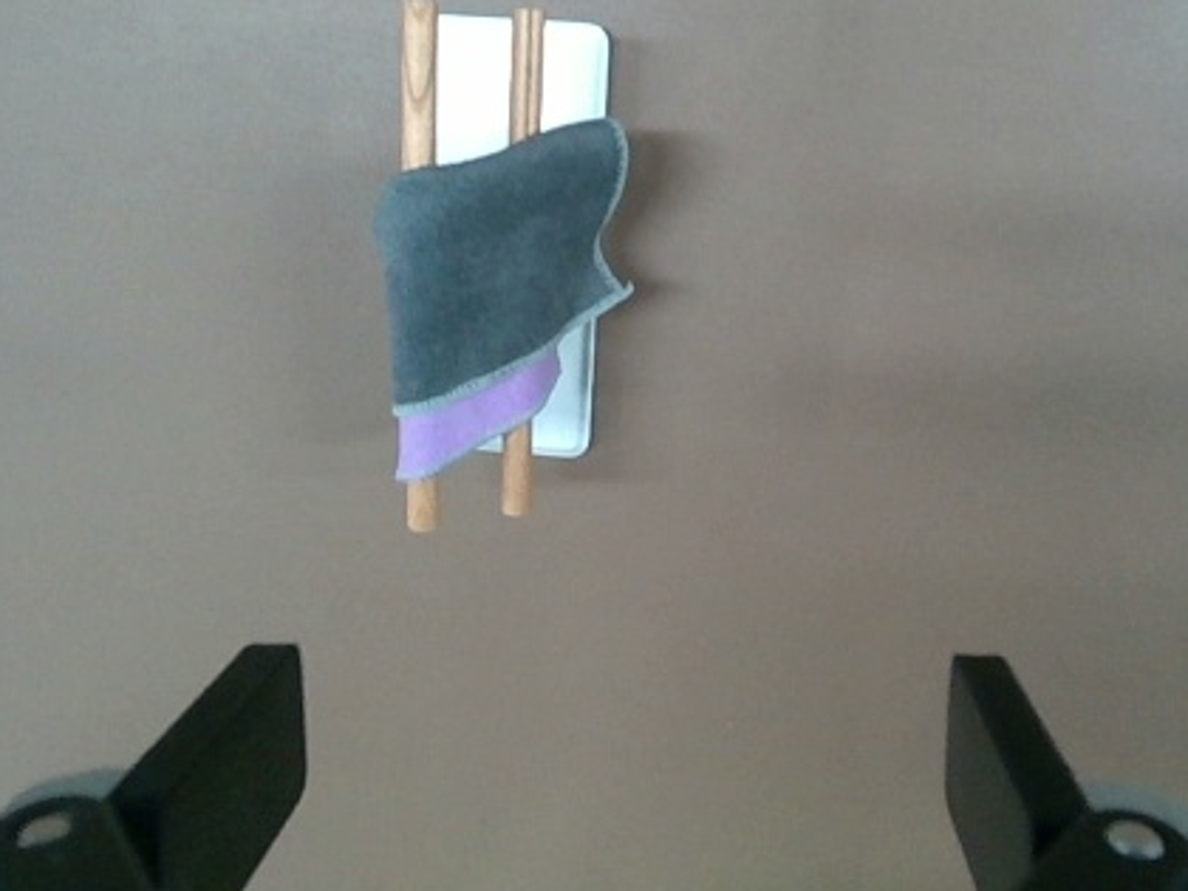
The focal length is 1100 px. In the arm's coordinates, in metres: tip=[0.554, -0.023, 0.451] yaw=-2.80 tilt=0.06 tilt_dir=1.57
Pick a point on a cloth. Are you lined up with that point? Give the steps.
Cloth: at (437, 437)
Where the gripper would land: (698, 292)
Error right in the image ≈ -0.117 m
Error up in the image ≈ -0.046 m
Image right, in the arm's axes = (cos(yaw), sin(yaw)) = (cos(-2.80), sin(-2.80)) = (-0.942, -0.335)
Image up, in the arm's axes = (-sin(yaw), cos(yaw)) = (0.335, -0.942)
Move = error right × image right + error up × image up = -0.117 × (-0.942, -0.335) + (-0.046) × (0.335, -0.942) = (0.095, 0.083) m
Goal = tip + move = (0.554, -0.023) + (0.095, 0.083) = (0.649, 0.060) m
Distance to move = √(0.095² + 0.083²) = 0.126 m
Lined up (within 0.02 m)? 0.126 ≥ 0.02, so no
